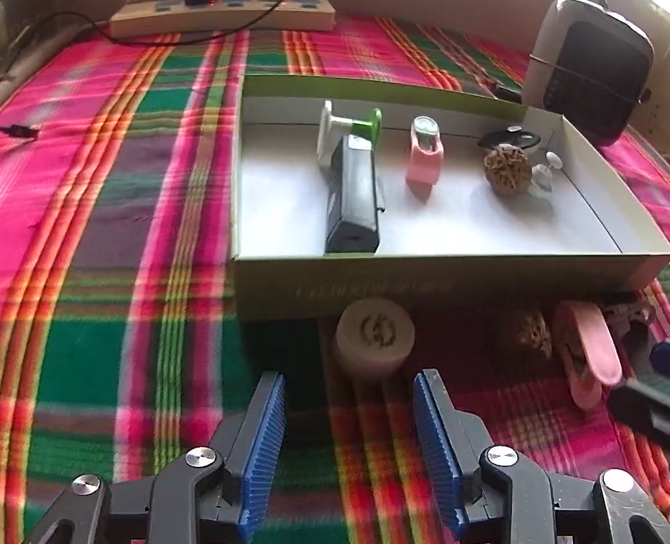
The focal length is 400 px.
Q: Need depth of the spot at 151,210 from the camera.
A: about 17.8 centimetres
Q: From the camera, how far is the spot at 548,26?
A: about 25.8 centimetres
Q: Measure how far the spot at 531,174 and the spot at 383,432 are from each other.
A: about 17.3 centimetres
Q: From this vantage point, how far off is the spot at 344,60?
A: about 33.3 centimetres
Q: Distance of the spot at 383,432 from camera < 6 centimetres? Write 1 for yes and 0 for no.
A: 0
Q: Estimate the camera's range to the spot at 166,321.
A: about 14.3 centimetres
